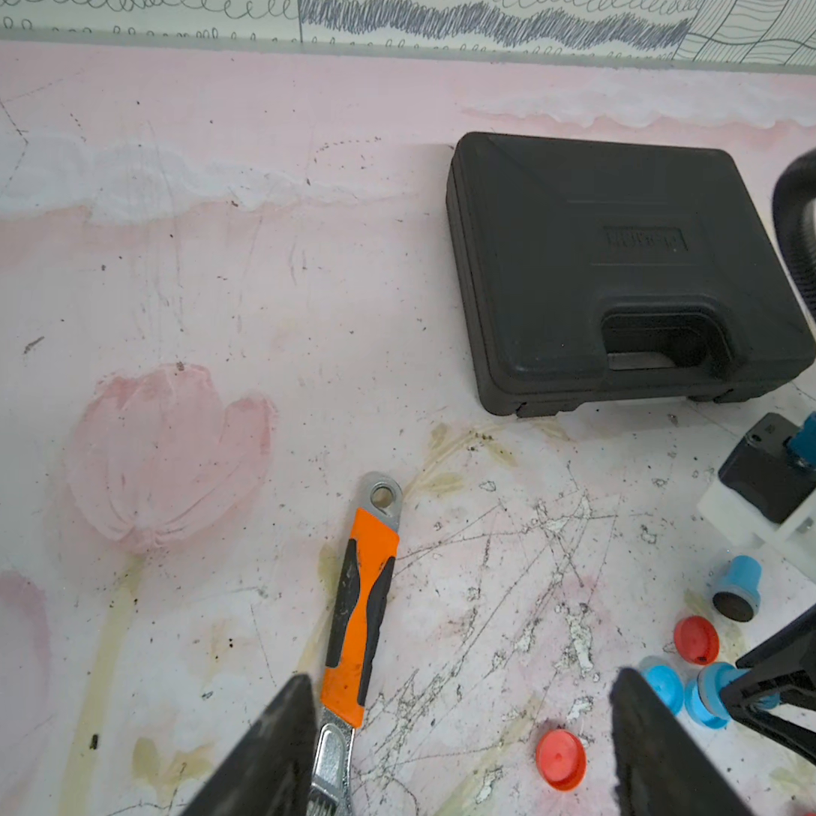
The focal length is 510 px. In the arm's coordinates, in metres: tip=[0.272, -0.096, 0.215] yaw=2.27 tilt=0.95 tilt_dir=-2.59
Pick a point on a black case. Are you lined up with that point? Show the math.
Black case: at (627, 294)
Spot straight below the gripper: (393, 692)
Gap right in the picture ≈ 0.132 m
Gap up in the picture ≈ 0.212 m
Picture right, in the arm's axes = (cos(yaw), sin(yaw)) = (cos(2.27), sin(2.27)) = (-0.644, 0.765)
Picture up, in the arm's axes = (-sin(yaw), cos(yaw)) = (-0.765, -0.644)
Move = gap right · picture right + gap up · picture up = 0.132 · (-0.644, 0.765) + 0.212 · (-0.765, -0.644) = (-0.247, -0.036) m
New position = tip + move = (0.272, -0.096) + (-0.247, -0.036) = (0.025, -0.132) m
Distance to move = √((-0.247)² + (-0.036)²) = 0.250 m
Lined up (within 0.02 m)? 0.250 ≥ 0.02, so no
